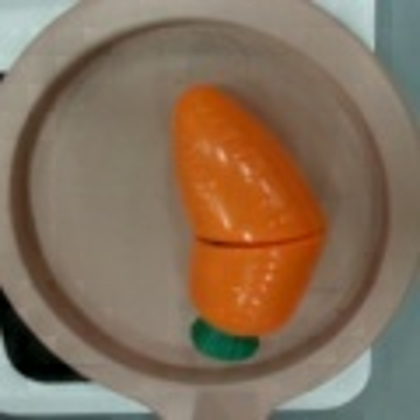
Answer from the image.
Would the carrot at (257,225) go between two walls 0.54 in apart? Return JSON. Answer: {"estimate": false}
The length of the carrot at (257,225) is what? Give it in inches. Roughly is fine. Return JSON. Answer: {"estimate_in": 2}
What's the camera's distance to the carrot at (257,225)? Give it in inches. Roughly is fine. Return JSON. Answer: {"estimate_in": 5}
